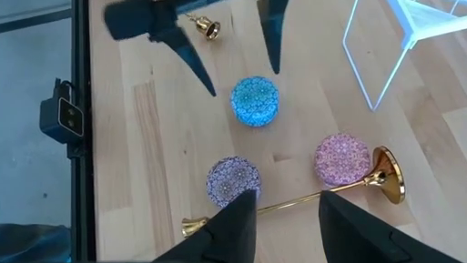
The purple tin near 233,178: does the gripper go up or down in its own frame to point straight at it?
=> down
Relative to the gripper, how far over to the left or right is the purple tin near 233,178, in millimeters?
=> left 46 mm
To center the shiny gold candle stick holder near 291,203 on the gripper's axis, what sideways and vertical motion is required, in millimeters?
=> right 22 mm, then down 123 mm
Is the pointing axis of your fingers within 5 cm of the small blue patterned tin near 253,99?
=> yes
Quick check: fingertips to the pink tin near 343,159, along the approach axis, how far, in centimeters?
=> 22.0 cm
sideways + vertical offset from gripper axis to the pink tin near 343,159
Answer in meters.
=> right 0.081 m, then down 0.070 m
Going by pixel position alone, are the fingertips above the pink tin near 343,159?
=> no
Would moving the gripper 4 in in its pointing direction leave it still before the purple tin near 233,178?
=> yes
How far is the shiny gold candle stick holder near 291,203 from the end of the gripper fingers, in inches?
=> 9.7 in
